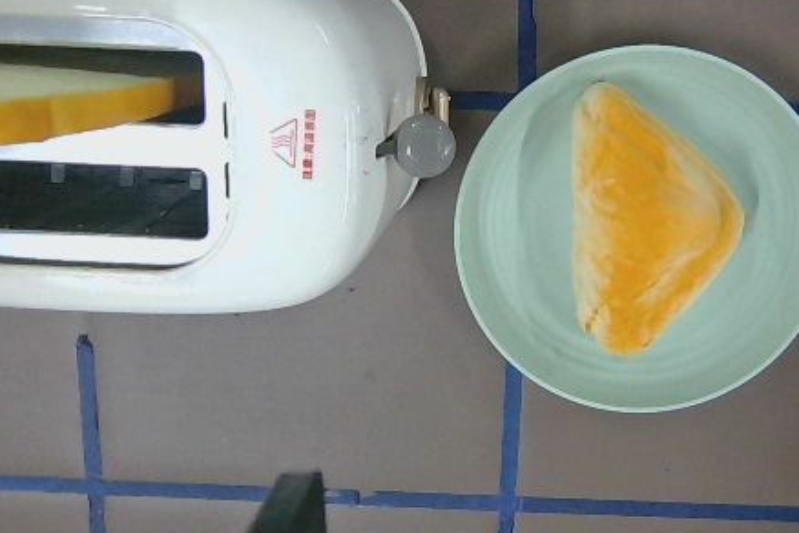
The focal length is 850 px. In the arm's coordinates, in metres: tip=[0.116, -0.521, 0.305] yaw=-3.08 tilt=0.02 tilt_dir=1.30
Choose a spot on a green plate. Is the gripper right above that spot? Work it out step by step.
Green plate: pixel (511, 291)
Going straight down, the gripper lands at: (542, 211)
Gap right in the picture ≈ -0.017 m
Gap up in the picture ≈ -0.044 m
Picture right, in the arm's axes = (cos(yaw), sin(yaw)) = (cos(-3.08), sin(-3.08)) = (-0.998, -0.062)
Picture up, in the arm's axes = (-sin(yaw), cos(yaw)) = (0.062, -0.998)
Move = gap right * picture right + gap up * picture up = -0.017 * (-0.998, -0.062) + (-0.044) * (0.062, -0.998) = (0.014, 0.045) m
Target = tip + move = (0.116, -0.521) + (0.014, 0.045) = (0.130, -0.476) m
Distance to move = sqrt(0.014^2 + 0.045^2) = 0.047 m
Lined up (within 0.02 m)? 0.047 >= 0.02, so no
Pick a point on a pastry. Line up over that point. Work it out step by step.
Pastry: pixel (655, 219)
Going straight down, the gripper lands at: (542, 211)
Gap right in the picture ≈ 0.055 m
Gap up in the picture ≈ 0.003 m
Picture right, in the arm's axes = (cos(yaw), sin(yaw)) = (cos(-3.08), sin(-3.08)) = (-0.998, -0.062)
Picture up, in the arm's axes = (-sin(yaw), cos(yaw)) = (0.062, -0.998)
Move = gap right * picture right + gap up * picture up = 0.055 * (-0.998, -0.062) + 0.003 * (0.062, -0.998) = (-0.055, -0.006) m
Target = tip + move = (0.116, -0.521) + (-0.055, -0.006) = (0.061, -0.527) m
Distance to move = sqrt((-0.055)^2 + (-0.006)^2) = 0.055 m
Lined up to begin with (within 0.02 m)? 0.055 >= 0.02, so no
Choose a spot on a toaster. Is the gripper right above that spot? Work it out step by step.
Toaster: pixel (166, 132)
Going straight down, the gripper lands at: (542, 211)
Gap right in the picture ≈ -0.135 m
Gap up in the picture ≈ 0.057 m
Picture right, in the arm's axes = (cos(yaw), sin(yaw)) = (cos(-3.08), sin(-3.08)) = (-0.998, -0.062)
Picture up, in the arm's axes = (-sin(yaw), cos(yaw)) = (0.062, -0.998)
Move = gap right * picture right + gap up * picture up = -0.135 * (-0.998, -0.062) + 0.057 * (0.062, -0.998) = (0.138, -0.049) m
Target = tip + move = (0.116, -0.521) + (0.138, -0.049) = (0.254, -0.570) m
Distance to move = sqrt(0.138^2 + (-0.049)^2) = 0.146 m
Lined up (within 0.02 m)? 0.146 >= 0.02, so no
